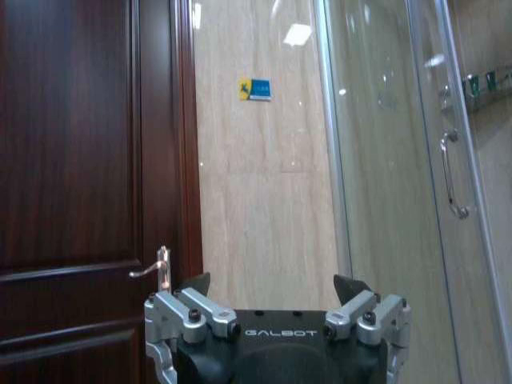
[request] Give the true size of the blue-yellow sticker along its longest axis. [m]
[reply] 0.115 metres
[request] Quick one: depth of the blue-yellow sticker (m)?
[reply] 0.931 metres
